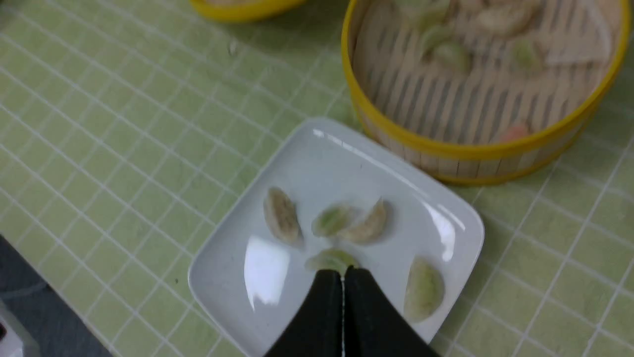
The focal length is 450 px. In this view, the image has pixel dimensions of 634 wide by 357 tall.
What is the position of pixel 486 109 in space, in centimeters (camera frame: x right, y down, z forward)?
(15.8, -7.7, 44.8)

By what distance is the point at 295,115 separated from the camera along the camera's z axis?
524 mm

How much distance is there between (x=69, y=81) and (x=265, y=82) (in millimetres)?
287

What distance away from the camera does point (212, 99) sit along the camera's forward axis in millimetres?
557

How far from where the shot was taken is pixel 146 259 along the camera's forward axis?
499 mm

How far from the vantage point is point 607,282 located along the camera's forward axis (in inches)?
15.70

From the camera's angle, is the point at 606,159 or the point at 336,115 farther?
the point at 336,115

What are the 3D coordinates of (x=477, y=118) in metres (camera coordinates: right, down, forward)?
(0.149, -0.068, 0.447)

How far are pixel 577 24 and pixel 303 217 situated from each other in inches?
13.20

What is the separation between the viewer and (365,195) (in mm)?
467

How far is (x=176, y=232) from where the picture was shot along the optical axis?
504 millimetres

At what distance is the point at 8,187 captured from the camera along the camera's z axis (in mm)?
574

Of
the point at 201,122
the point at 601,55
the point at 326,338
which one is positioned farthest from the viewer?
the point at 201,122

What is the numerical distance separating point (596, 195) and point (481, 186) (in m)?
0.103

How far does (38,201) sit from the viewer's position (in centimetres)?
55.7

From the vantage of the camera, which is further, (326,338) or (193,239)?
(193,239)

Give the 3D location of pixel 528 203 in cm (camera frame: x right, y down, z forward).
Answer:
(19.5, 1.6, 43.6)

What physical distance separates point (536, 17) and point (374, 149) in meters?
0.213

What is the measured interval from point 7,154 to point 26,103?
76 millimetres

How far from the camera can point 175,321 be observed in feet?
1.529

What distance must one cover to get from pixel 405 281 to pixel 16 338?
16.66 inches

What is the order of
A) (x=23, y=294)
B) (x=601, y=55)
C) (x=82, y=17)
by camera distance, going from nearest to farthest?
(x=601, y=55) → (x=82, y=17) → (x=23, y=294)
